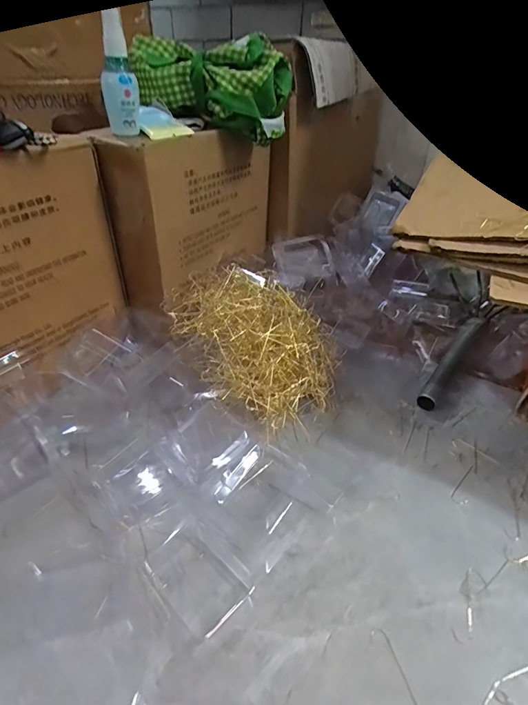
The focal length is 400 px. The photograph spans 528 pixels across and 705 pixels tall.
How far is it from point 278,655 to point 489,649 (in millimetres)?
155

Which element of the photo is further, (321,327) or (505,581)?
(321,327)

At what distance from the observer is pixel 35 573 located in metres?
0.335

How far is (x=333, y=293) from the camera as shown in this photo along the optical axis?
0.640 meters

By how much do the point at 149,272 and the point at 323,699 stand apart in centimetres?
46.7

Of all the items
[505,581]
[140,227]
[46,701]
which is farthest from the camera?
[140,227]

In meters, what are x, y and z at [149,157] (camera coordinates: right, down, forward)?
(-0.128, -0.218, 0.452)

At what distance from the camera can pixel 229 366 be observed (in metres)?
0.435

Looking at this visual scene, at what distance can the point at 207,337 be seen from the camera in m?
0.450

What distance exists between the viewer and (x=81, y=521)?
0.376 meters

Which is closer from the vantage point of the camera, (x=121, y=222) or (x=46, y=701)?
(x=46, y=701)

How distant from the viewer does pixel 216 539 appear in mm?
358

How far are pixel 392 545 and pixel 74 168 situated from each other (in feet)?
1.673

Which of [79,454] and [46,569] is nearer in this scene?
[46,569]

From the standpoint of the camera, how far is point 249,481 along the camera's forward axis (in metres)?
0.406

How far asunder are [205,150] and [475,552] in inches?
21.12

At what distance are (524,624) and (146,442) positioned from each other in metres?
0.368

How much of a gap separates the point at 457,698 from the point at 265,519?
0.602 ft

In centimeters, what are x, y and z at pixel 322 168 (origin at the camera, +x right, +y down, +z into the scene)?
(11.1, -34.7, 76.3)

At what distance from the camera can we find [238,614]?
311mm

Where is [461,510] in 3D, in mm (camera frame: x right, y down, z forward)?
(192, 153, 392)

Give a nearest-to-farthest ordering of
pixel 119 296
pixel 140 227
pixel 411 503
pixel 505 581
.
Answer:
pixel 505 581
pixel 411 503
pixel 140 227
pixel 119 296

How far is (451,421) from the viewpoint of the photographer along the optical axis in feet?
1.617
